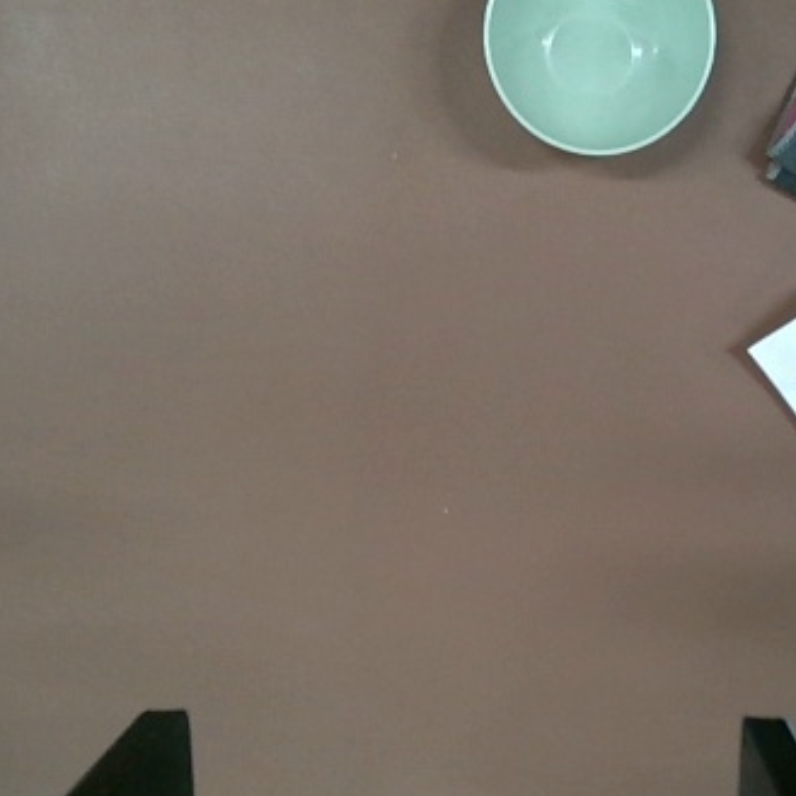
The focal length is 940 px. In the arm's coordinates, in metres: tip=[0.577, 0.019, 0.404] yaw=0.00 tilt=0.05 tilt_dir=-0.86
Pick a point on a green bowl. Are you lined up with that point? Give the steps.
Green bowl: at (603, 27)
Spot straight below the gripper: (489, 396)
Offset right in the image ≈ 0.067 m
Offset up in the image ≈ 0.209 m
Image right, in the arm's axes = (cos(yaw), sin(yaw)) = (cos(0.00), sin(0.00)) = (1.000, 0.000)
Image up, in the arm's axes = (-sin(yaw), cos(yaw)) = (0.000, 1.000)
Move = offset right × image right + offset up × image up = 0.067 × (1.000, 0.000) + 0.209 × (0.000, 1.000) = (0.067, 0.209) m
Target = tip + move = (0.577, 0.019) + (0.067, 0.209) = (0.644, 0.228) m
Distance to move = √(0.067² + 0.209²) = 0.219 m
Lined up (within 0.02 m)? 0.219 ≥ 0.02, so no
